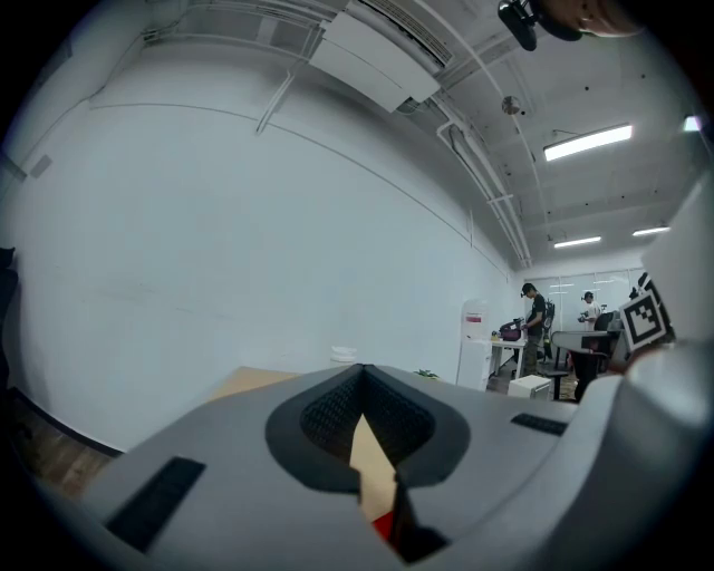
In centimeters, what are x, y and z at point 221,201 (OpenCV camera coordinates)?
(-66.0, -39.5, 61.9)

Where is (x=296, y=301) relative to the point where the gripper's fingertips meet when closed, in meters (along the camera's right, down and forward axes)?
(-0.326, 0.033, 0.693)

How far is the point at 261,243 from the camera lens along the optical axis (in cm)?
72.7

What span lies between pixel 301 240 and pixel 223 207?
421 mm

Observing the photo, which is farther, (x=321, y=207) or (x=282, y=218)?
(x=321, y=207)

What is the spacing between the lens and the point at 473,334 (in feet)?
5.44

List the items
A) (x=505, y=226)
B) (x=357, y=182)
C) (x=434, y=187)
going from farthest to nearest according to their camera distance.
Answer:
(x=505, y=226) → (x=434, y=187) → (x=357, y=182)

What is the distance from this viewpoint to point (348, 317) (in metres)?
0.96

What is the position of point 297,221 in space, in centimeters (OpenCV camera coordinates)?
(-33.3, -33.3, 83.1)

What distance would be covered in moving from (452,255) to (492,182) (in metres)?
1.24

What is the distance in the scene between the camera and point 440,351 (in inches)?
57.98

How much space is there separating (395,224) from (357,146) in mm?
700

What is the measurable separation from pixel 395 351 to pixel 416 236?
0.95m

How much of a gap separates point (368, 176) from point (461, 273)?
1.50 metres

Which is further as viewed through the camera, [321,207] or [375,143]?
[375,143]

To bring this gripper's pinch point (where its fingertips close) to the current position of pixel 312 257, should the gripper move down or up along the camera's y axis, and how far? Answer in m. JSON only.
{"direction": "up", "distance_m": 0.198}

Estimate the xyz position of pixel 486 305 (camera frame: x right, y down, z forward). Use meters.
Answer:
(1.433, 0.236, 1.641)

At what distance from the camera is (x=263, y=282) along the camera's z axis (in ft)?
2.38

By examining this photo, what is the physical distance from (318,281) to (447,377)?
1673 mm

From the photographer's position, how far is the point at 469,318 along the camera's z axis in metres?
1.71

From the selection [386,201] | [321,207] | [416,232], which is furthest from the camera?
[416,232]

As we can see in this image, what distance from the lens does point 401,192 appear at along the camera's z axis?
52.32 inches

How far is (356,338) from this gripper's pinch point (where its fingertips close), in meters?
0.91

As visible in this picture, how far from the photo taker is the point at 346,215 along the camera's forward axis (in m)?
1.00

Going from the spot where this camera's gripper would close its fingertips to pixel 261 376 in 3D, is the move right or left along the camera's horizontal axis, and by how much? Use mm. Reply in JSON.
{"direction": "left", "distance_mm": 416}

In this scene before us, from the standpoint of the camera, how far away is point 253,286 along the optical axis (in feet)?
2.29
